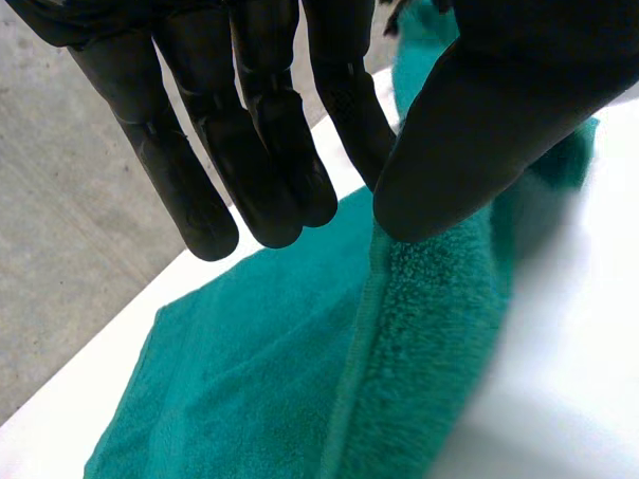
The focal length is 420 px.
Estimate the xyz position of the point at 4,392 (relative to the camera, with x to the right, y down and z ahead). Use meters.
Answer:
(-0.417, 0.203, 0.544)

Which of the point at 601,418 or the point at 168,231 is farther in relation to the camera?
the point at 168,231

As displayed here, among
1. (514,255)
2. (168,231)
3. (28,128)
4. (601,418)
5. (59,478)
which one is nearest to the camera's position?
(601,418)

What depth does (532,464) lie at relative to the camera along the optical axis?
0.159m

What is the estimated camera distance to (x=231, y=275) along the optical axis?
1.531 feet

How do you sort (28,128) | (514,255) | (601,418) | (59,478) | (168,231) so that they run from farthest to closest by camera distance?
(168,231) → (28,128) → (59,478) → (514,255) → (601,418)

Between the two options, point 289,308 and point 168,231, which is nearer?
point 289,308

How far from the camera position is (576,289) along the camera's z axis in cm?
20.8

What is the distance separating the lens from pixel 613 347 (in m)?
0.177

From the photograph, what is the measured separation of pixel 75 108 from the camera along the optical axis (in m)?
0.594

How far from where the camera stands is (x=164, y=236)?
67.4 cm

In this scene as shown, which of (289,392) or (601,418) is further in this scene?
(289,392)

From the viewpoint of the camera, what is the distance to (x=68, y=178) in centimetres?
59.0

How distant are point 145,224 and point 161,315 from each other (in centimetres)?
21.6

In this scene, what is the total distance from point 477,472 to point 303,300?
0.198 metres

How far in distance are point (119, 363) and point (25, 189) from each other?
0.283m

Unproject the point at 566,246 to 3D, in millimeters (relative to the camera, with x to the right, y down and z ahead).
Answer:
(139, 4, 232)

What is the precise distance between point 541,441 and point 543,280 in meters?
0.089

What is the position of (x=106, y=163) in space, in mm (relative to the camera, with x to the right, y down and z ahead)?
(-318, -114, 620)

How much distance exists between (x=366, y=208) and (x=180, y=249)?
0.401m

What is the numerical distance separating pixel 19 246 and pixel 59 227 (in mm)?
53

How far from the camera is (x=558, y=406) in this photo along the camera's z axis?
0.170 metres

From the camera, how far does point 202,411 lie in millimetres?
301
